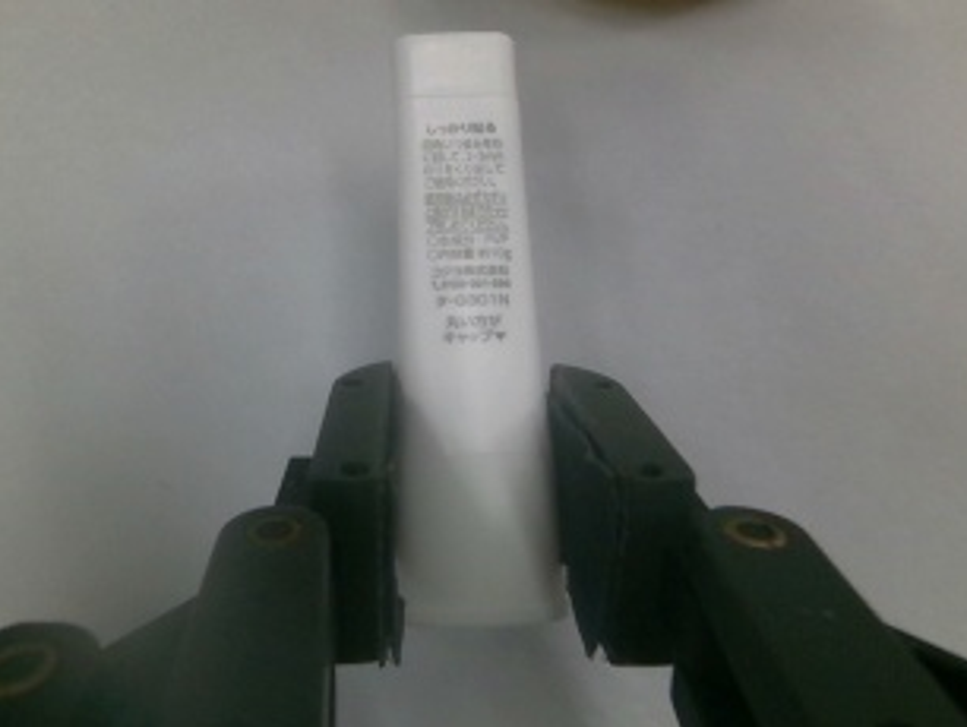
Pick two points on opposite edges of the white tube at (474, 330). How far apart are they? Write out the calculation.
Real size ≈ 1.6 cm
Opposite edges: (402, 330), (535, 330)
Size in the image = 535 − 402 = 133 px
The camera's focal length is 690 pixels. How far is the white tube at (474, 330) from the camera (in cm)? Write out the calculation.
Depth = focal length × real size ÷ size in the image = 690 × 1.6 ÷ 133 = 8.3 cm
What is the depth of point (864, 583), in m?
0.12
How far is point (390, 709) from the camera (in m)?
0.12
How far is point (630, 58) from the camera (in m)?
0.15
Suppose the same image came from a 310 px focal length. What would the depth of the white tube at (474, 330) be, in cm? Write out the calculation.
Depth = focal length × real size ÷ size in the image = 310 × 1.6 ÷ 133 = 3.7 cm
